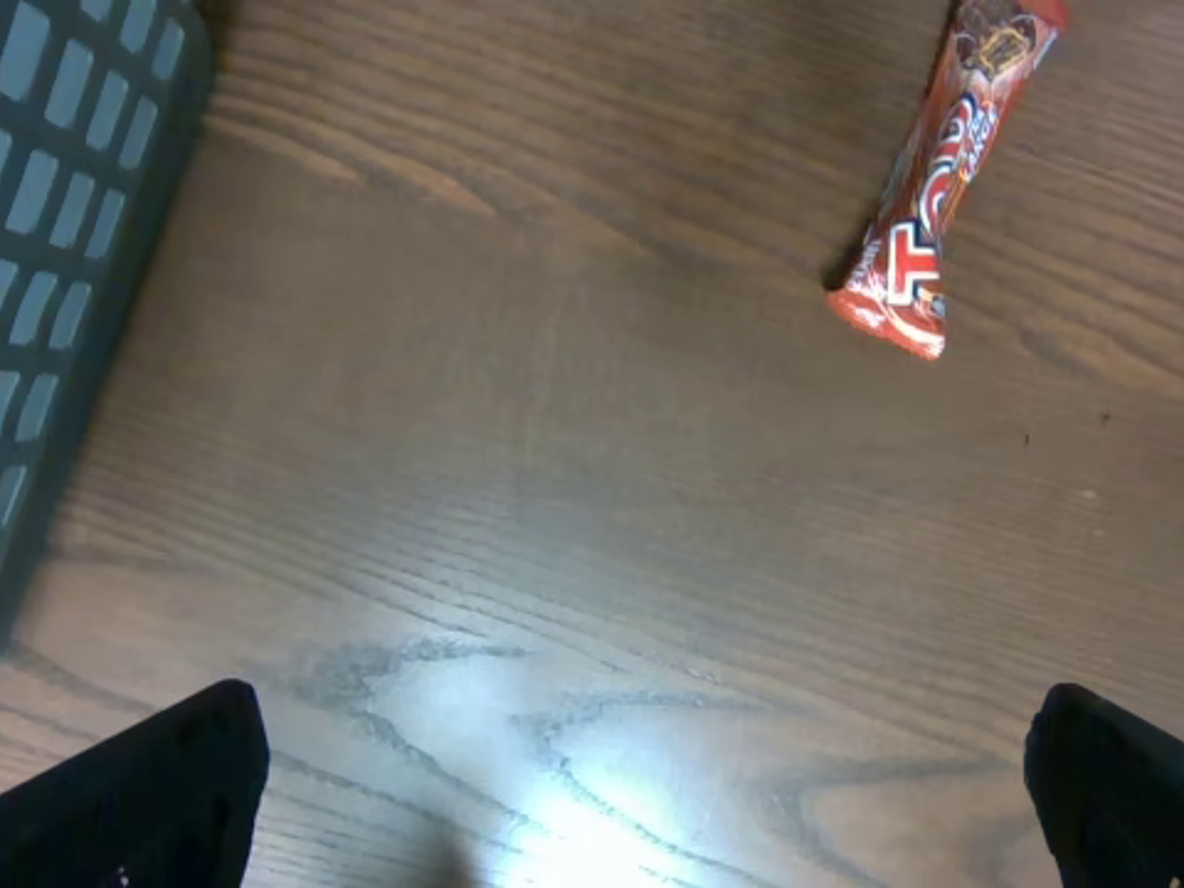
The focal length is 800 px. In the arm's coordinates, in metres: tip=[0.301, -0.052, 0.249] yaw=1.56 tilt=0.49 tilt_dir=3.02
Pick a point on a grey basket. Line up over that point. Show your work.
Grey basket: at (28, 99)
Where the gripper would land: (608, 536)
Gap right in the picture ≈ -0.178 m
Gap up in the picture ≈ 0.138 m
Picture right, in the arm's axes = (cos(yaw), sin(yaw)) = (cos(1.56), sin(1.56)) = (0.011, 1.000)
Picture up, in the arm's axes = (-sin(yaw), cos(yaw)) = (-1.000, 0.011)
Move = gap right × picture right + gap up × picture up = -0.178 × (0.011, 1.000) + 0.138 × (-1.000, 0.011) = (-0.140, -0.176) m
Goal = tip + move = (0.301, -0.052) + (-0.140, -0.176) = (0.161, -0.228) m
Distance to move = √((-0.140)² + (-0.176)²) = 0.225 m
Already lined up (within 0.02 m)? 0.225 ≥ 0.02, so no
